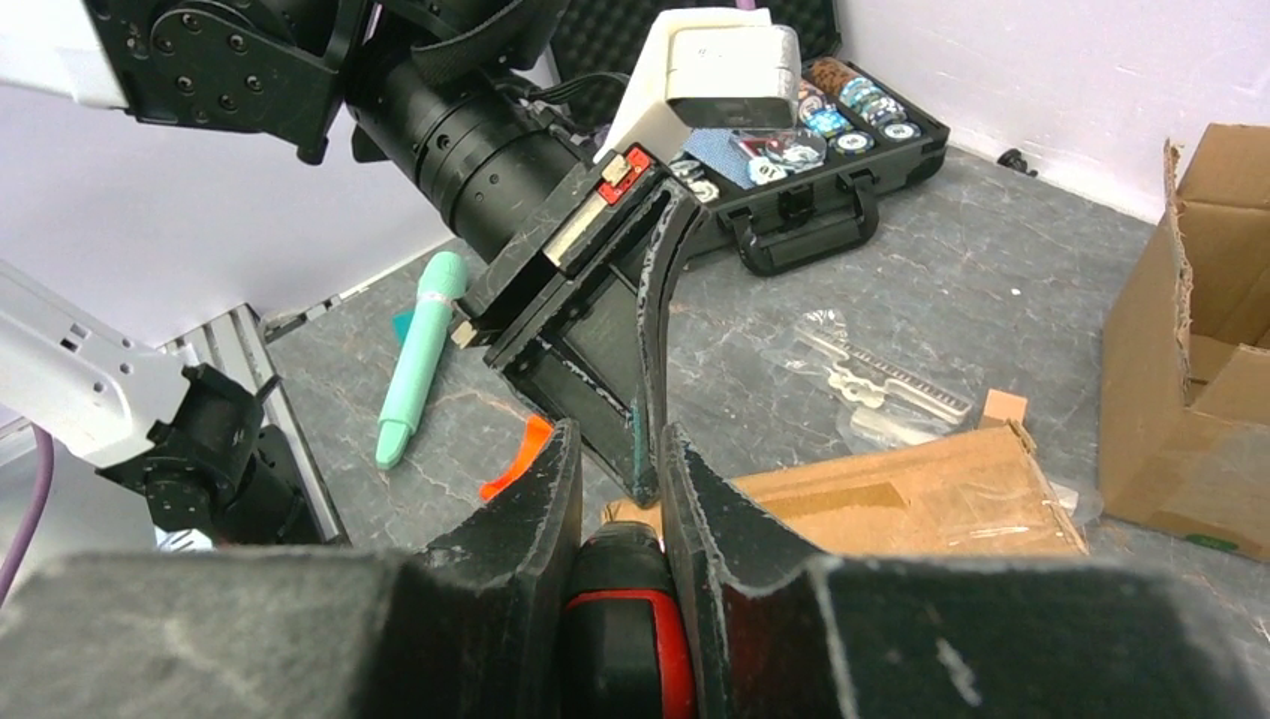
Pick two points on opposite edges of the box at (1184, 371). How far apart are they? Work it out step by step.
Real span ≈ 22.4 cm
Edges: (1184, 179), (1184, 537)
Apparent span = 537 - 179 = 358 px
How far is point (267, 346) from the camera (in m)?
0.664
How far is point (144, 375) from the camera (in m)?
0.387
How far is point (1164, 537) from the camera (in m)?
0.395
